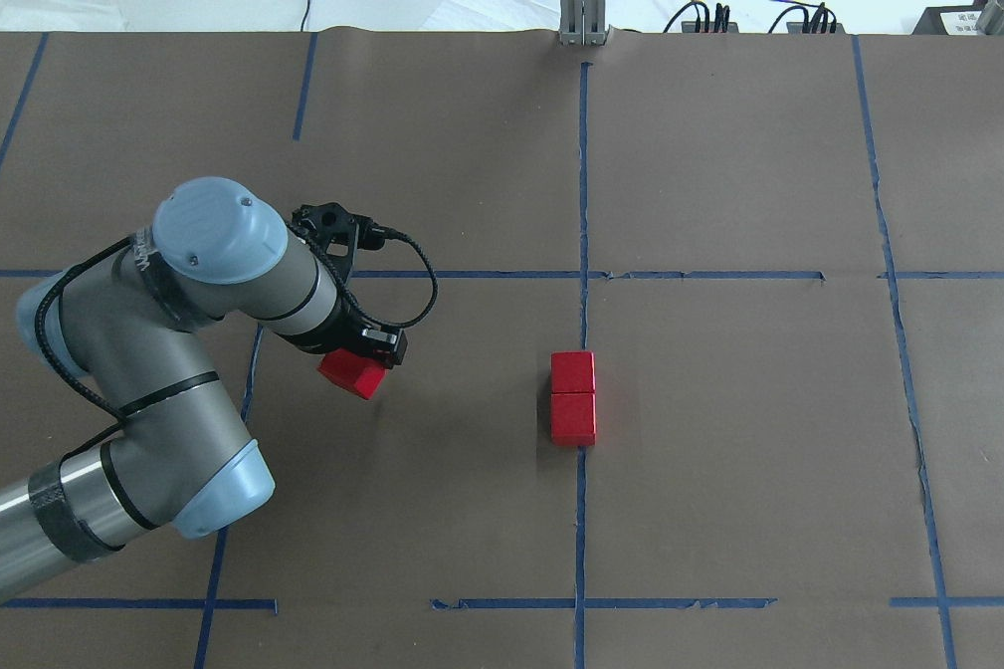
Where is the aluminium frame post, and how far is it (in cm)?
(580, 22), 99.2 cm
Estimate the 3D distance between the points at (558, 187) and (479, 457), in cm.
38.0
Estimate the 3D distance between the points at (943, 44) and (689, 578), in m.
0.863
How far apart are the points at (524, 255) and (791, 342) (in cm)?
35.7
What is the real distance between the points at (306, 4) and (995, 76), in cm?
111.3
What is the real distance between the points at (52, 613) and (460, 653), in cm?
43.8
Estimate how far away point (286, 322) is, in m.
0.588
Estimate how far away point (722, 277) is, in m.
0.898
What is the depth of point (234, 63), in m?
1.019
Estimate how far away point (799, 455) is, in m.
0.819
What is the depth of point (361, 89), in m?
0.997
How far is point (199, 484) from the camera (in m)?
0.511
